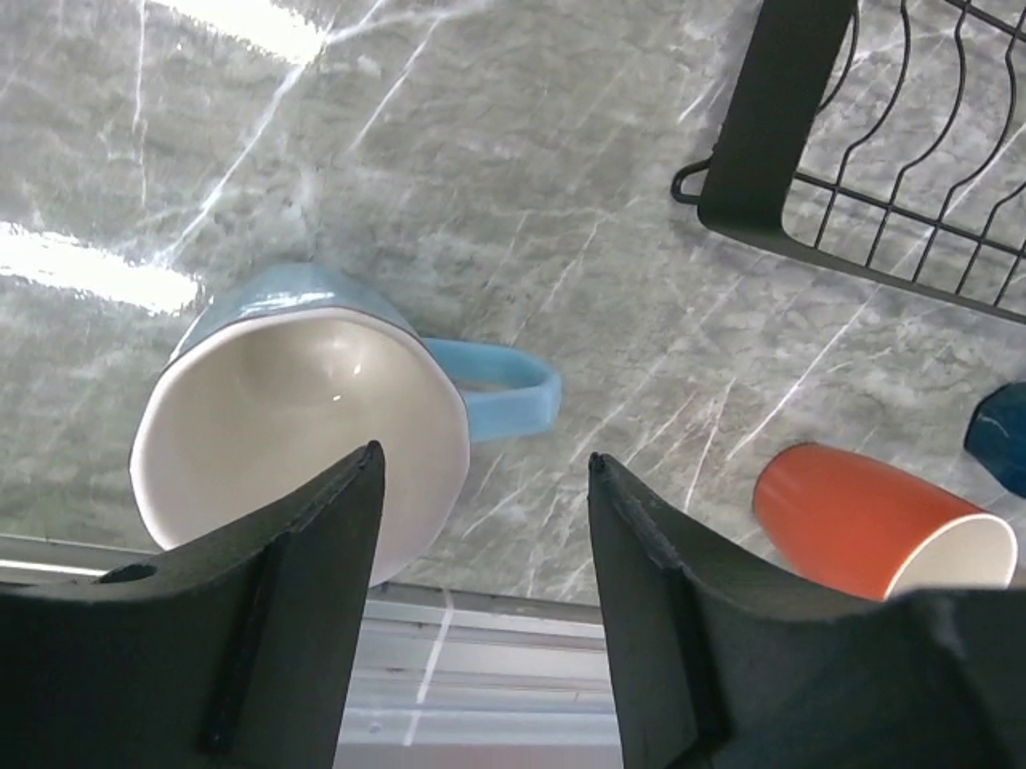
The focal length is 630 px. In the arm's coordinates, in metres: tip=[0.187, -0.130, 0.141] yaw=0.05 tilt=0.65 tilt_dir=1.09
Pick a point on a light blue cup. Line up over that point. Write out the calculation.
Light blue cup: pixel (521, 409)
Where the gripper would land: (460, 430)
Error right in the image ≈ 0.022 m
Error up in the image ≈ -0.001 m
Image right, in the arm's axes = (cos(yaw), sin(yaw)) = (cos(0.05), sin(0.05)) = (0.999, 0.050)
Image up, in the arm's axes = (-sin(yaw), cos(yaw)) = (-0.050, 0.999)
Move = error right × image right + error up × image up = 0.022 × (0.999, 0.050) + (-0.001) × (-0.050, 0.999) = (0.022, 0.000) m
New position = tip + move = (0.187, -0.130) + (0.022, 0.000) = (0.209, -0.130) m
Distance to move = √(0.022² + 0.000²) = 0.022 m
Lined up before moving (within 0.02 m)? 0.022 ≥ 0.02, so no
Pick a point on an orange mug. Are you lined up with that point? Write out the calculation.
Orange mug: pixel (860, 527)
Where the gripper would land: (460, 430)
Error right in the image ≈ 0.205 m
Error up in the image ≈ -0.092 m
Image right, in the arm's axes = (cos(yaw), sin(yaw)) = (cos(0.05), sin(0.05)) = (0.999, 0.050)
Image up, in the arm's axes = (-sin(yaw), cos(yaw)) = (-0.050, 0.999)
Move = error right × image right + error up × image up = 0.205 × (0.999, 0.050) + (-0.092) × (-0.050, 0.999) = (0.209, -0.082) m
New position = tip + move = (0.187, -0.130) + (0.209, -0.082) = (0.396, -0.212) m
Distance to move = √(0.209² + (-0.082)²) = 0.225 m
Lined up (within 0.02 m)? 0.225 ≥ 0.02, so no
